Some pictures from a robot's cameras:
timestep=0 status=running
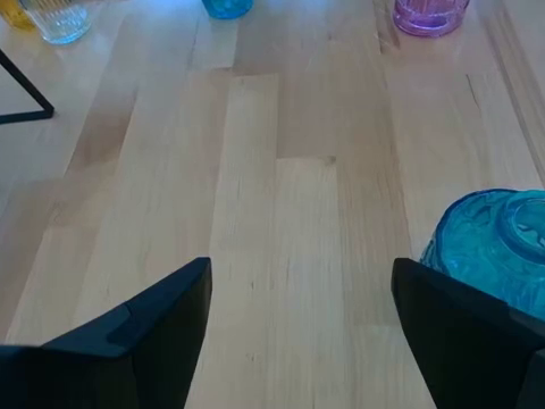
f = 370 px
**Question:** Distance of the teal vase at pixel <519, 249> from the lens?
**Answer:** 134 mm.

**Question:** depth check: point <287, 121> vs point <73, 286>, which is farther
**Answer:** Point <287, 121>.

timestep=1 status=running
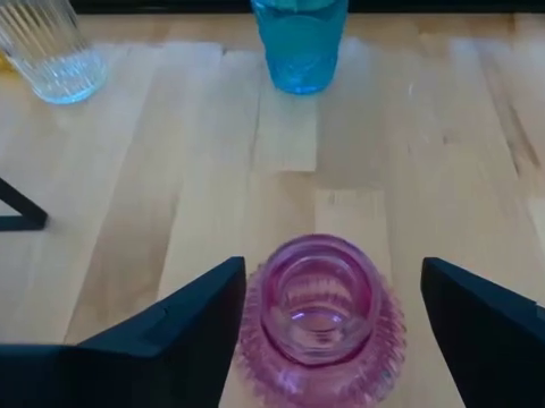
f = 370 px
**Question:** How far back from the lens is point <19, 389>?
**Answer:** 37 mm.

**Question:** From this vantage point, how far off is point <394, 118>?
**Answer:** 272 mm.

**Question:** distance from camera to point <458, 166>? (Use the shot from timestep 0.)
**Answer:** 266 mm.

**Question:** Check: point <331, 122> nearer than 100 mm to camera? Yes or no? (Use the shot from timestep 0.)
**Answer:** No.

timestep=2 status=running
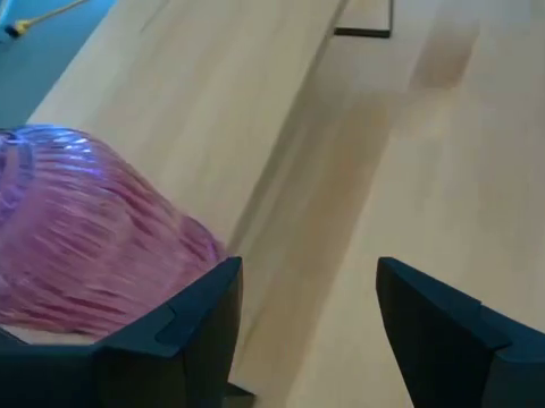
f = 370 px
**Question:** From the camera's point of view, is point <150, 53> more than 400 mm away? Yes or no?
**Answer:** No.

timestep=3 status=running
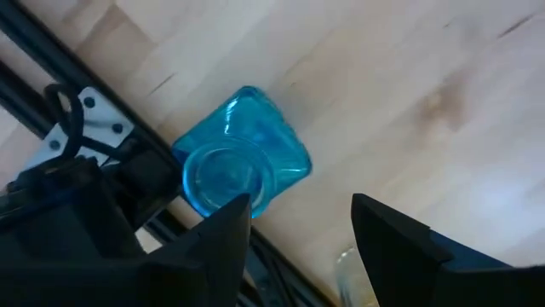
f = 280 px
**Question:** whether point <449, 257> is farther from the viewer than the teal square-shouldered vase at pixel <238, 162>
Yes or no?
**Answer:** No.

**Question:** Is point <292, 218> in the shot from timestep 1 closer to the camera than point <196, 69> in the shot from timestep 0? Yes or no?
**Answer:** Yes.

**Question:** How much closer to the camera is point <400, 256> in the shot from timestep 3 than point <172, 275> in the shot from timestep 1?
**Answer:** 151 mm.

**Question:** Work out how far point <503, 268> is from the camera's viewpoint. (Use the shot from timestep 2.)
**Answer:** 275 mm.

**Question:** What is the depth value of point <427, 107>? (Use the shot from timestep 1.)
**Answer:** 274 mm.

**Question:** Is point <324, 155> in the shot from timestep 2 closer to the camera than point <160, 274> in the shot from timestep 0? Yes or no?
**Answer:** No.

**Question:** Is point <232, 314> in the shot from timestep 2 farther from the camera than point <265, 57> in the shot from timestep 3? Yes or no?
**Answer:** No.

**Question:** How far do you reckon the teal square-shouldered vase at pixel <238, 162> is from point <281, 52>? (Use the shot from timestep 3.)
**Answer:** 126 mm.

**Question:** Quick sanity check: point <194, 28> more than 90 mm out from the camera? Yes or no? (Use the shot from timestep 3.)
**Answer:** Yes.

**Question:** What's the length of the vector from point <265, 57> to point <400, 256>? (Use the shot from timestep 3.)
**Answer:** 196 mm.

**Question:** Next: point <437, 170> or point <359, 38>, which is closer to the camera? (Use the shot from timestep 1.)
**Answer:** Point <437, 170>.

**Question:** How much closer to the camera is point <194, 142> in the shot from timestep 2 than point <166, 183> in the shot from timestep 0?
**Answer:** 76 mm.

